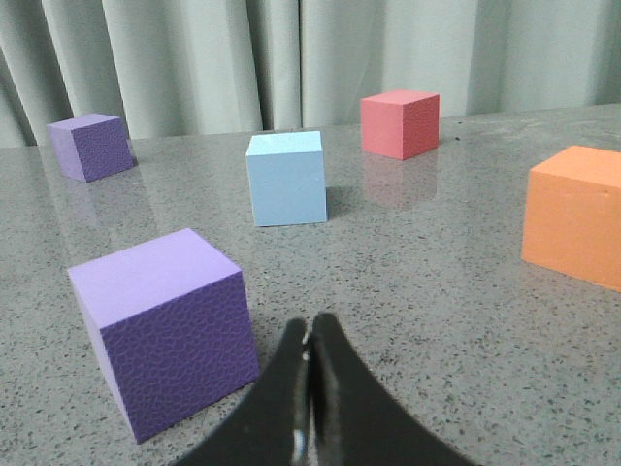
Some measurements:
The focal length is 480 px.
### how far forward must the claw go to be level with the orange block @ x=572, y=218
16.2 cm or so.

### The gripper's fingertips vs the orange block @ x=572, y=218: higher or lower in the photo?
The gripper's fingertips are lower in the photo.

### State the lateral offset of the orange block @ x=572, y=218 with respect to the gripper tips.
Best guess: 14.8 cm right.

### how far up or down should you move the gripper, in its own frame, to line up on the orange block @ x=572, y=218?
Move the gripper 2.4 cm down.

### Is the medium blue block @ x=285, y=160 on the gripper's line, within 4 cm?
yes

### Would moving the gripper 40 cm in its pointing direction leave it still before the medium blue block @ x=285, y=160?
no

